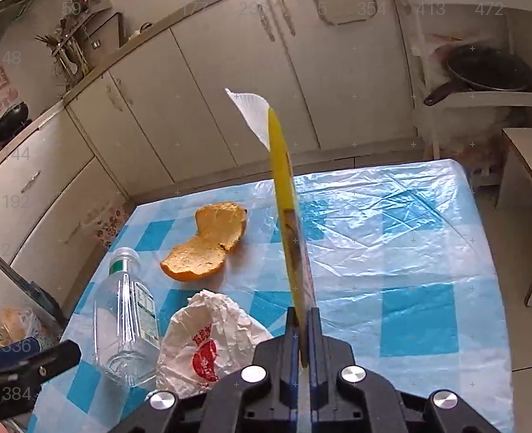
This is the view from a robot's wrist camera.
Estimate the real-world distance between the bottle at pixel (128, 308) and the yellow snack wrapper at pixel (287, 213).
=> 7.7 in.
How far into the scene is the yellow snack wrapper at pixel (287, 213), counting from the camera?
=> 3.9 in.
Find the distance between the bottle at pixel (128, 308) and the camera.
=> 8.8 in.
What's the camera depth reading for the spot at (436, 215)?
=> 9.0 in.
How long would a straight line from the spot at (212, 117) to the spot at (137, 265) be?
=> 34.8 in.
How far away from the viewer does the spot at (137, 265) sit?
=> 12.9 in.
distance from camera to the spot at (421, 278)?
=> 7.6 in.
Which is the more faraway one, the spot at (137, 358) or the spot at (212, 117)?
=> The spot at (212, 117).
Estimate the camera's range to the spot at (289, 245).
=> 3.9 in.
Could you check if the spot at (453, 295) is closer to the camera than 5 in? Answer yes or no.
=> No.
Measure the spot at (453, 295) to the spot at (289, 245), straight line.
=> 5.9 in.
